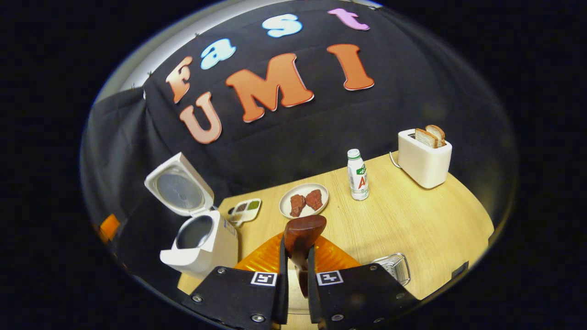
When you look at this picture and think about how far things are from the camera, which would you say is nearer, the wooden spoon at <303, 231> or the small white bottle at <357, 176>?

The wooden spoon, I think.

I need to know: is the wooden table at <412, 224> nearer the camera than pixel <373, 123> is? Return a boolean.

True

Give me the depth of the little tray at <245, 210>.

26.6 in from the camera.

